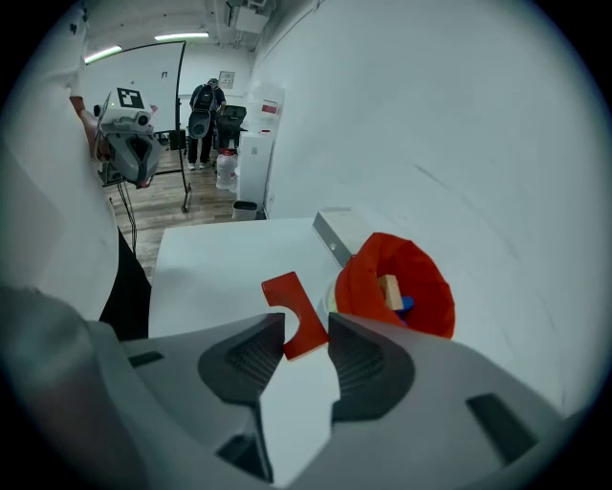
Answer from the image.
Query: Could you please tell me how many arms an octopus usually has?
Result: Eight
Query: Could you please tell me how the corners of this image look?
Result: Dark, with rounded vignetting
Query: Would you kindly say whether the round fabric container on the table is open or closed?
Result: Open
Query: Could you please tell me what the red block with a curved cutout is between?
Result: The gripper's two fingers
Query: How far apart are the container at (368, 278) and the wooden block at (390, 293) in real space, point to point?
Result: About 10.1 centimetres
